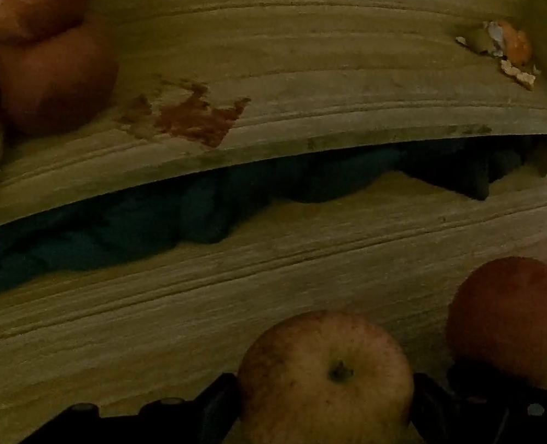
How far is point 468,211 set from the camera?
260 mm

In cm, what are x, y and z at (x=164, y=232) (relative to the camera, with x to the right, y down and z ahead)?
(-6.0, 0.5, 21.7)

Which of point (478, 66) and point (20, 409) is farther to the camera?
point (478, 66)

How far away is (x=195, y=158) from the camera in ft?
0.604

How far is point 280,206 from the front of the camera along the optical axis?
0.251m

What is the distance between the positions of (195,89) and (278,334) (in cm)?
14.0

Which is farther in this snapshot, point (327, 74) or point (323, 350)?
point (327, 74)

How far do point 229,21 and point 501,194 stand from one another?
229mm

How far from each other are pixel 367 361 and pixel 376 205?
147mm

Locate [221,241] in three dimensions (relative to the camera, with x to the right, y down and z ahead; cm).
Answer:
(-3.0, 1.1, 23.3)

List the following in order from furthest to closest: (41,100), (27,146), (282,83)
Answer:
(282,83) → (27,146) → (41,100)

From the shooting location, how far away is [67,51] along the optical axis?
15.5 centimetres

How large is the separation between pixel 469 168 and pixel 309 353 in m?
0.197

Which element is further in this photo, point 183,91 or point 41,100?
point 183,91

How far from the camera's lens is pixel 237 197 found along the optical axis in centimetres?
21.4

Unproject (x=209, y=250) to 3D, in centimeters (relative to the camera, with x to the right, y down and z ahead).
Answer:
(-3.6, 1.5, 22.9)

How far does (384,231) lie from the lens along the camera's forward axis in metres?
0.244

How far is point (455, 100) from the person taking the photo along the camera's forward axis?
0.742 feet

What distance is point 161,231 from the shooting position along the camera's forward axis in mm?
216

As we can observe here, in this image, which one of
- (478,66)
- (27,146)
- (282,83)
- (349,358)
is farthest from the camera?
(478,66)

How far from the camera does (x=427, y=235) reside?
24.4 centimetres

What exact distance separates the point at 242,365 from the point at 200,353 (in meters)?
0.065

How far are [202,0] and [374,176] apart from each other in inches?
6.19
